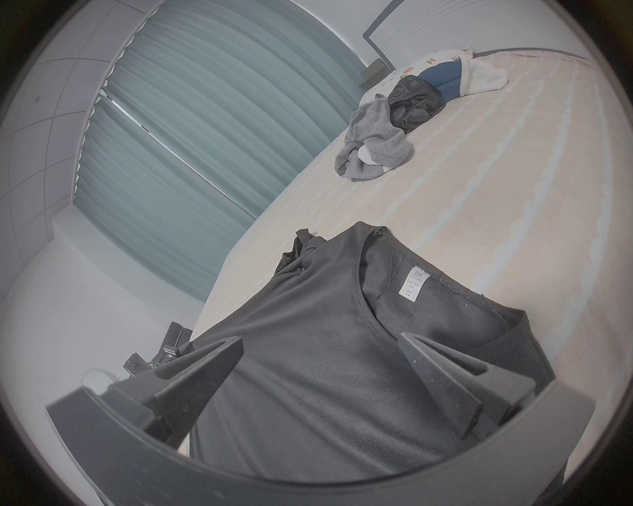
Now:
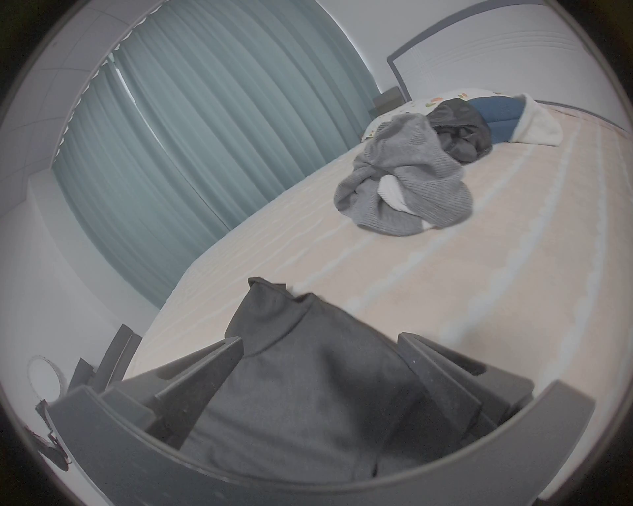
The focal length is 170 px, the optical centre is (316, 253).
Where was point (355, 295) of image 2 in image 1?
[348, 212]
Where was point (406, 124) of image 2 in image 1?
[367, 111]
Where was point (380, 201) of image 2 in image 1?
[360, 161]
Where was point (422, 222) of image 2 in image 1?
[383, 168]
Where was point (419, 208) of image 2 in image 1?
[378, 160]
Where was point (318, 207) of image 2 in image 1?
[326, 177]
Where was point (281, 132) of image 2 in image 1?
[284, 122]
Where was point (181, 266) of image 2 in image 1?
[217, 258]
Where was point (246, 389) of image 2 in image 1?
[296, 272]
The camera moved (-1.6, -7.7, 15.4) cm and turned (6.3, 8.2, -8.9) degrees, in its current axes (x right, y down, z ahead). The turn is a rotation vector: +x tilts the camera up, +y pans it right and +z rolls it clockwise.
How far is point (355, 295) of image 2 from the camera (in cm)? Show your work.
Same point in image 1: (348, 212)
Lens distortion: small
With the camera's turn undone = (348, 212) rotated by (-6.3, -8.2, 8.9) degrees = (327, 235)
Shift in y = 235 - 295 = -60 px
Pixels from centre = 235 - 253 = -18 px
Depth = (focal length × move down - pixels from centre × move ahead) / shift = (170 × (-7.7) - (-18) × 15.4) / (-60) = (-1309 - (-277.2)) / (-60) = -1031.8 / (-60) = 17.2 cm
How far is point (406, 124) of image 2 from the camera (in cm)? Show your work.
Same point in image 1: (367, 111)
Lens distortion: too large to triangulate
Depth by eye ≈ 18.4 cm
